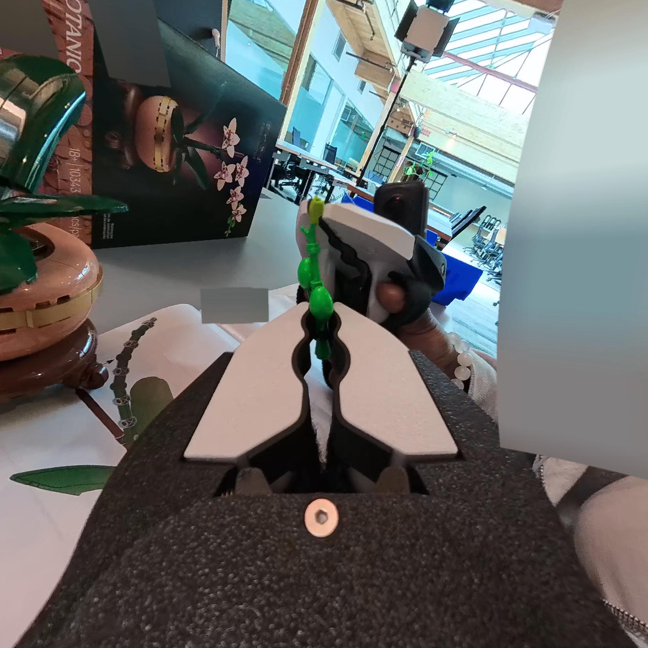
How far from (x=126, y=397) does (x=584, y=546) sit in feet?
1.005

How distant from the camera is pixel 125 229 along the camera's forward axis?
278mm

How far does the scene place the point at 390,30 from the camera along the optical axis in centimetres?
482.7

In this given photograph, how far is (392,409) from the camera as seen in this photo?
0.244 feet

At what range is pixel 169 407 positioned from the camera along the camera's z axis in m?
0.075

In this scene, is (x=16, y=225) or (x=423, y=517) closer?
(x=423, y=517)

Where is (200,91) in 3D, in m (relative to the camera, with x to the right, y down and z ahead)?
(-0.117, -0.221, 0.266)

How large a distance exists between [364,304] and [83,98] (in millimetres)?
182

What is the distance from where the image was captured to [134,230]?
0.287 meters

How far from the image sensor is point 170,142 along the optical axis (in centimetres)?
26.8

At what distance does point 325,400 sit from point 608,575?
0.639 feet

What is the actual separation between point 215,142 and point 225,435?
13.67 inches

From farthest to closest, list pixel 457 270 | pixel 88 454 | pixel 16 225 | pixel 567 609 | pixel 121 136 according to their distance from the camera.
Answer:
pixel 457 270, pixel 121 136, pixel 88 454, pixel 16 225, pixel 567 609

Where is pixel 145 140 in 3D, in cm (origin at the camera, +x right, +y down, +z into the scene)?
(-15.9, -16.4, 24.9)

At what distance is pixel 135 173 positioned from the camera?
257 mm

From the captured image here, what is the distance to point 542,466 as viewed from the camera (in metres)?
0.225

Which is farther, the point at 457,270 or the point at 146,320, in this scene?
the point at 457,270

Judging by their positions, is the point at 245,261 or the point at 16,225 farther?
the point at 245,261

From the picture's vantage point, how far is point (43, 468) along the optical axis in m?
0.119

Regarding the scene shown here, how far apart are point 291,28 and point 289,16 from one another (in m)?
0.155

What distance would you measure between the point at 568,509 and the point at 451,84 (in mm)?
6848

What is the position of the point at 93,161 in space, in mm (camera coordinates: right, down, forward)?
(-186, -131, 225)

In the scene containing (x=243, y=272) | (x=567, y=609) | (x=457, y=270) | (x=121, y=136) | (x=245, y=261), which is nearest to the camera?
(x=567, y=609)
